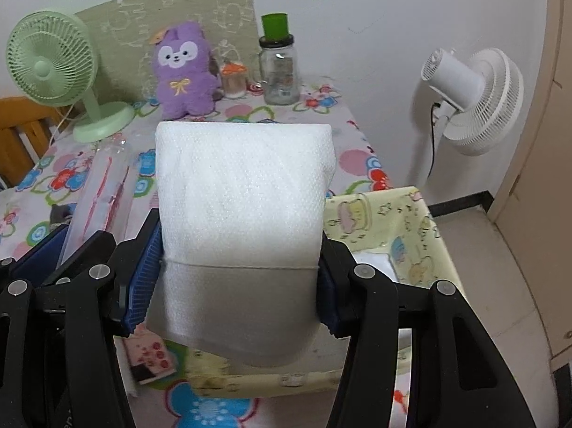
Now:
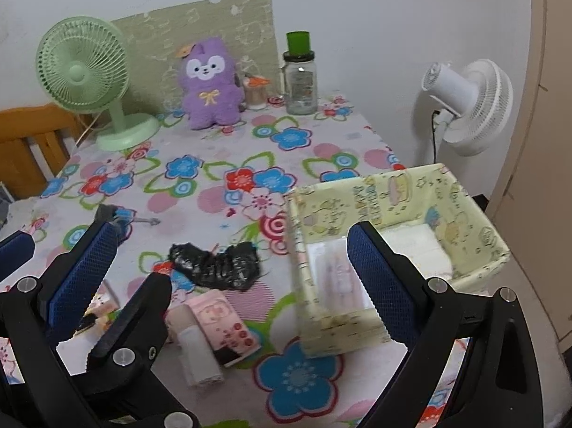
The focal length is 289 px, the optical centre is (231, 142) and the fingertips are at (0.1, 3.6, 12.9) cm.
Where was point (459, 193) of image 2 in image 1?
[429, 232]
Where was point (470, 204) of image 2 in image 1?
[439, 248]
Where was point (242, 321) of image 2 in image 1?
[162, 340]
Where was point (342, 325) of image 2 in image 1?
[217, 389]
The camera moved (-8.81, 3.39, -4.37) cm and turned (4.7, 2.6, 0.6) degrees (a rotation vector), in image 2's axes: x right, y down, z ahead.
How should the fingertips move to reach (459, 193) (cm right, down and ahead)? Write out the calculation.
In image 1: (429, 232)
Lens distortion: large, but it has little effect on this depth
Without the rotation = (429, 232) rotated by (-4.7, -2.6, -0.6) degrees = (417, 254)
Parallax in y = 254 − 193 = 61 px
Pixels from centre = 254 − 142 = 112 px
Depth = (focal length × move down − pixels from centre × move ahead) ÷ parallax = (289 × 3.39 − 112 × (-4.37)) ÷ 61 = (979.71 − (-489.44)) ÷ 61 = 1469.15 ÷ 61 = 24.1 cm
Right of the camera ≈ 25.2 cm
Down from the camera ≈ 5.6 cm
From the fingertips = (right, down, depth) − fingertips = (25.2, 5.6, 24.1) − (0.1, 3.6, 12.9) = (25.1, 2.0, 11.2) cm
Between the fingers? no
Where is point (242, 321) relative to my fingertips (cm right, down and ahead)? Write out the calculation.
In image 1: (162, 340)
Lens distortion: too large to triangulate
Estimated depth ≈ 25.6 cm
Right of the camera ≈ 1.1 cm
Down from the camera ≈ 18.4 cm
From the fingertips = (right, down, depth) − fingertips = (1.1, 18.4, 25.6) − (0.1, 3.6, 12.9) = (1.0, 14.8, 12.7) cm
Between the fingers? no
